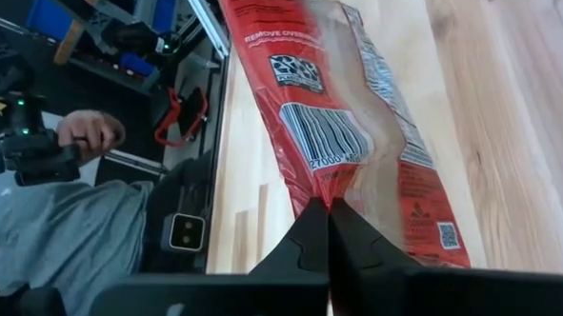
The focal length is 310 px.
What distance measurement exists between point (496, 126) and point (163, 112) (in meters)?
2.02

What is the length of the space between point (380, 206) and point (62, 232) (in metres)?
0.62

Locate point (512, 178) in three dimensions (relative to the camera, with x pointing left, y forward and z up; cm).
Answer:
(-14.6, 18.8, -1.3)

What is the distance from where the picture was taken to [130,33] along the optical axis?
0.66 meters

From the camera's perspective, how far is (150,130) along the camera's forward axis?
82.48 inches

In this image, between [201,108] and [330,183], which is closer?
[330,183]

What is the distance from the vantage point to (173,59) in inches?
28.09

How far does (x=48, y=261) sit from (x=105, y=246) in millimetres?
91

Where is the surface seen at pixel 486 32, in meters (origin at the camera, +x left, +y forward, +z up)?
(-0.157, 0.229, 0.096)

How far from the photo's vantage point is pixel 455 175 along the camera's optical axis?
0.21 meters

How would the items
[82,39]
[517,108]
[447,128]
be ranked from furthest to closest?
[82,39] > [447,128] > [517,108]

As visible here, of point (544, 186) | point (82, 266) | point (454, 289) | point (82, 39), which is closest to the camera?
point (454, 289)

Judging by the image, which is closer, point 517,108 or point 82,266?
point 517,108

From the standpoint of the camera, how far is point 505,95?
206 mm

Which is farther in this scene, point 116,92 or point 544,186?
point 116,92

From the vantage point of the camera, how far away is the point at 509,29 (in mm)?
217

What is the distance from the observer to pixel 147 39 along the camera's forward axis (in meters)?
0.68

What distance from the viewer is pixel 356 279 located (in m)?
0.06

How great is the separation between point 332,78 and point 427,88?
6.01 inches

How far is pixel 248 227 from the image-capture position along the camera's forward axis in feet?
1.19

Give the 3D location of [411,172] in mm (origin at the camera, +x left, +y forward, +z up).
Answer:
(-57, 134, -7)

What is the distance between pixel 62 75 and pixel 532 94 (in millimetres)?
2238

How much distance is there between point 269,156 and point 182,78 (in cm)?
232.5
